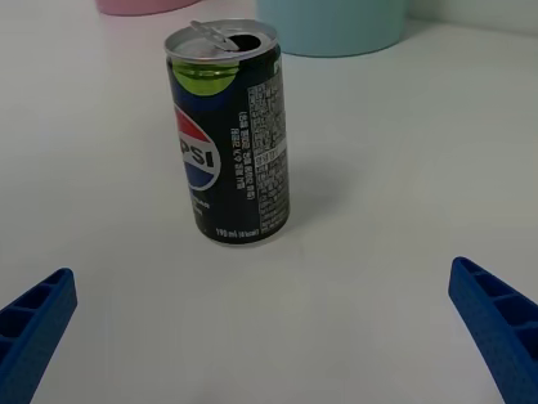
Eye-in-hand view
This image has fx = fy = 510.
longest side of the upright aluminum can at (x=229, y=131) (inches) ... 4.5
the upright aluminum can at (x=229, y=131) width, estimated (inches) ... 2.0
